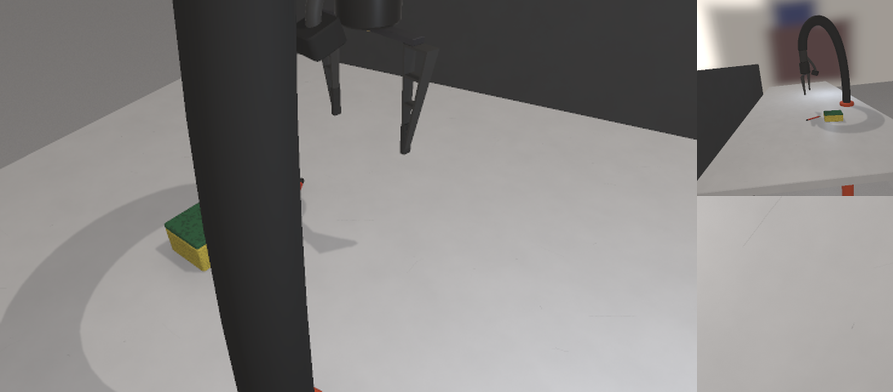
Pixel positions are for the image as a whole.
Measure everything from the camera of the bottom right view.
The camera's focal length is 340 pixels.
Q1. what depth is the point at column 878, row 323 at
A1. Its depth is about 26.6 centimeters.

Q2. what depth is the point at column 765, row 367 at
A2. Its depth is about 26.8 centimeters.

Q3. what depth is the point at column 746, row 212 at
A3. Its depth is about 22.1 centimeters.

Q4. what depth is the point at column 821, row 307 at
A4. Its depth is about 25.5 centimeters.

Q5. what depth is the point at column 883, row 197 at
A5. Its depth is about 23.1 centimeters.

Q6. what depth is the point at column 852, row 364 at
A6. Its depth is about 27.7 centimeters.

